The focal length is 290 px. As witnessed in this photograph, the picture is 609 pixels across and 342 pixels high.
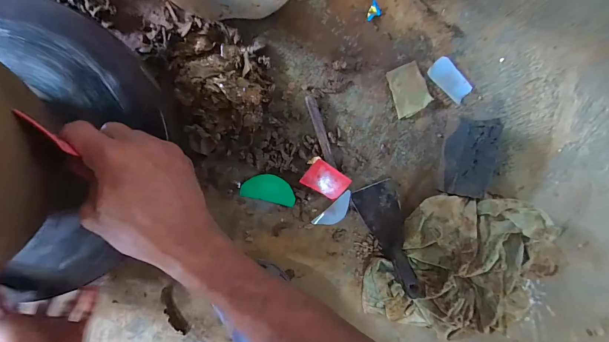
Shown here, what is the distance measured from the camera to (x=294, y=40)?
44.5 centimetres

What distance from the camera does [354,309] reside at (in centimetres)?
49.0

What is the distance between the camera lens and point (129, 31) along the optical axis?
41.6cm

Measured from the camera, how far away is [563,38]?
51.2 cm

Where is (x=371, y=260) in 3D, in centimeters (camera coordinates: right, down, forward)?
(11.0, 14.8, 48.3)

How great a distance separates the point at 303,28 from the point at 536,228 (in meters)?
0.45

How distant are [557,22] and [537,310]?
20.13 inches

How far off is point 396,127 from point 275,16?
0.25 m

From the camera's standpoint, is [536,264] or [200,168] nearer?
[200,168]

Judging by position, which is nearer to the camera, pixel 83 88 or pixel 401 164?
pixel 83 88

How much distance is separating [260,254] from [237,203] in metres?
0.09

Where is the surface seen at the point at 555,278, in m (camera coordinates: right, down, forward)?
(0.455, 0.196, 0.533)

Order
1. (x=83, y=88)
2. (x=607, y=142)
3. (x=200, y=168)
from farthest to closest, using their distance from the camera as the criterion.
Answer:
(x=607, y=142) → (x=200, y=168) → (x=83, y=88)

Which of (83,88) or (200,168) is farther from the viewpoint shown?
(200,168)

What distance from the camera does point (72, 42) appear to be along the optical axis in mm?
323

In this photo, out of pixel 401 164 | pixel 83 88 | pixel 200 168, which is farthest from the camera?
pixel 401 164

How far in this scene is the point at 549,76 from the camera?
0.51 meters

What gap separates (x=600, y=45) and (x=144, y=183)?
0.73 metres

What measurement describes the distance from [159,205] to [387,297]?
1.318ft

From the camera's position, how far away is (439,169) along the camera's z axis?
19.08 inches

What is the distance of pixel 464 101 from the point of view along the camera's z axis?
0.49 m

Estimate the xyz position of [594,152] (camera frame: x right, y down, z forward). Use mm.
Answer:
(528, -33, 534)

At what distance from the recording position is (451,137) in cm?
46.4
